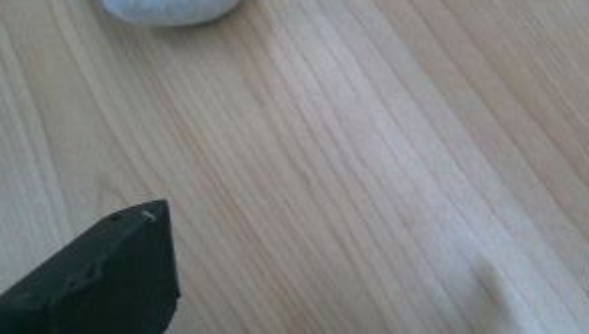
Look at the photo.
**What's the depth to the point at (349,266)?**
Approximately 13.0cm

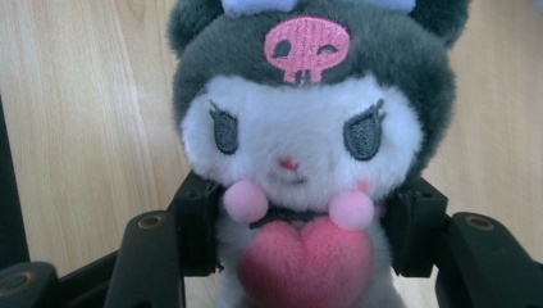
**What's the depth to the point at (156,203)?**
Approximately 16.7cm

